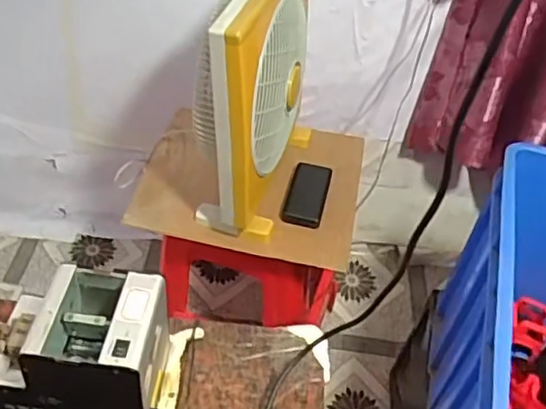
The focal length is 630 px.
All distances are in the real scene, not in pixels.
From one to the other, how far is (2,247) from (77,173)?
30.6 cm

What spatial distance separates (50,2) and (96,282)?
3.025ft

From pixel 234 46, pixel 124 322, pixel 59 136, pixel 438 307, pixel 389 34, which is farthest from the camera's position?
pixel 59 136

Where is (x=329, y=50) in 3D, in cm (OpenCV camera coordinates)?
(13.0, -35.9, 145.9)

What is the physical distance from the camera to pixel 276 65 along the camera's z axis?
1026mm

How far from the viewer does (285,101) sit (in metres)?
1.09

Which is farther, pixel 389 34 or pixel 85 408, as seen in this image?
pixel 389 34

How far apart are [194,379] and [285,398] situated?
0.375ft

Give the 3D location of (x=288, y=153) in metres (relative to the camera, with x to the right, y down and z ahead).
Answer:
(0.032, -0.110, 1.339)

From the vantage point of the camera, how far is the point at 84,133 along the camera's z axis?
164.2 centimetres

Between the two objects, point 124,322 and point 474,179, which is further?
point 474,179

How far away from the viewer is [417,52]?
1477 mm

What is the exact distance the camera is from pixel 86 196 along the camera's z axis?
173.7 centimetres

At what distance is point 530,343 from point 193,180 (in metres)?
0.70

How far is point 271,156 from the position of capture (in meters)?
1.10

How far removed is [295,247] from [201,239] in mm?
175

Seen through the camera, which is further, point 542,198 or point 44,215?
point 44,215

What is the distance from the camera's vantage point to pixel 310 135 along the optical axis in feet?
4.52

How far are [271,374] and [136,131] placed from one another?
1062mm

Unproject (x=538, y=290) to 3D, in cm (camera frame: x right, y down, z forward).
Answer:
(49.8, 16.1, 123.2)

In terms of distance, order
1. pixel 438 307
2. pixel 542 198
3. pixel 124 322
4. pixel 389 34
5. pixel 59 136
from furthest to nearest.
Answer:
pixel 59 136, pixel 389 34, pixel 438 307, pixel 542 198, pixel 124 322

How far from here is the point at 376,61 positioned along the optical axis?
1497 millimetres

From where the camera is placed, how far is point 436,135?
150.1 centimetres
